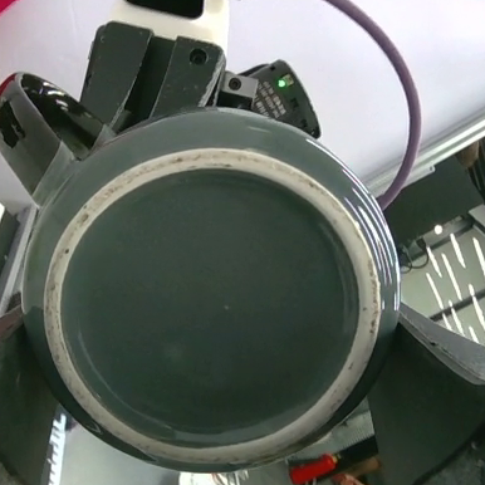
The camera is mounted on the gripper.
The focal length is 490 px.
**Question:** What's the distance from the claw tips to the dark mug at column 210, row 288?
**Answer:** 1.8in

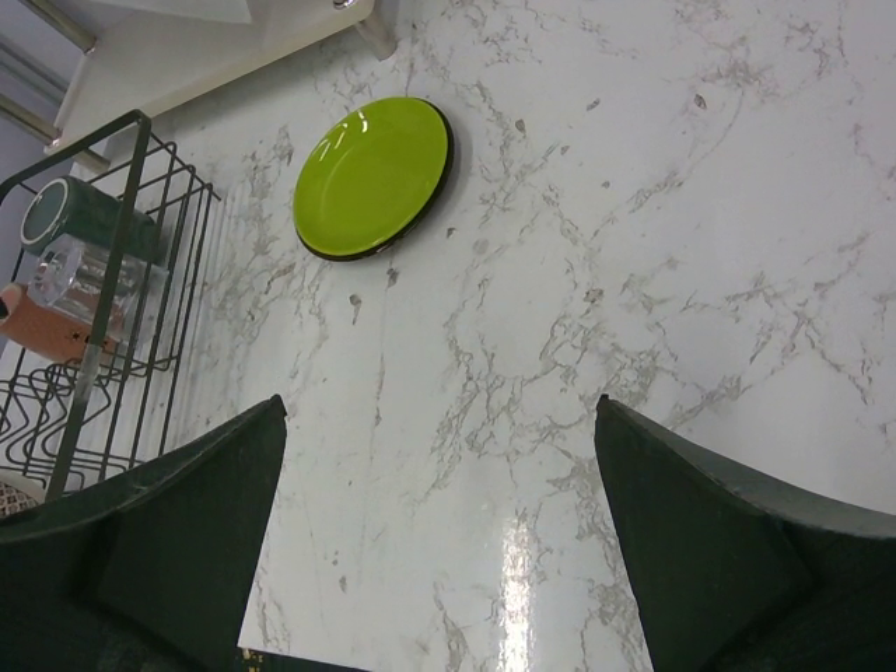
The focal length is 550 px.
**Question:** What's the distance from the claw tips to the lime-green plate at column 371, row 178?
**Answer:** 14.1in

